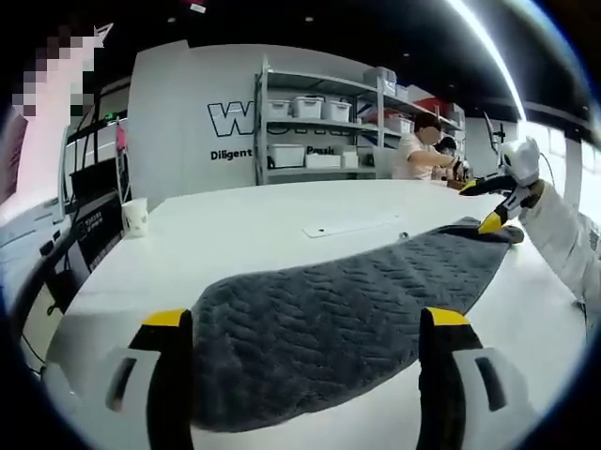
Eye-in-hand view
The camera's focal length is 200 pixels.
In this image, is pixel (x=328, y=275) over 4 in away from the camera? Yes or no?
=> yes
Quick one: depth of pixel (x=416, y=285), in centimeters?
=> I'd estimate 21.2 cm.
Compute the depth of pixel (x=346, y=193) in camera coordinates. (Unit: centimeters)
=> Pixel (x=346, y=193) sits about 72.8 cm away.
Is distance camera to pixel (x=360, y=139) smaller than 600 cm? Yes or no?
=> yes
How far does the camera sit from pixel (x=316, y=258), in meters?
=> About 0.299 m from the camera.
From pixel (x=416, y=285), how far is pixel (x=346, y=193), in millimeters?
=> Estimated: 550 mm.
